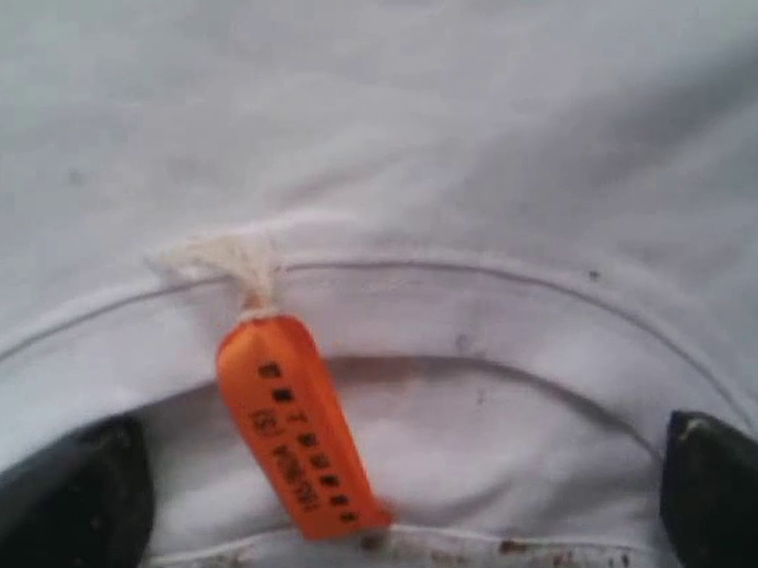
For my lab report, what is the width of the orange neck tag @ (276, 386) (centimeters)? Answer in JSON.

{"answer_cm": 1.5}

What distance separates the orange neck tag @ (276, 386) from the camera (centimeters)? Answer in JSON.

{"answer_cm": 9.8}

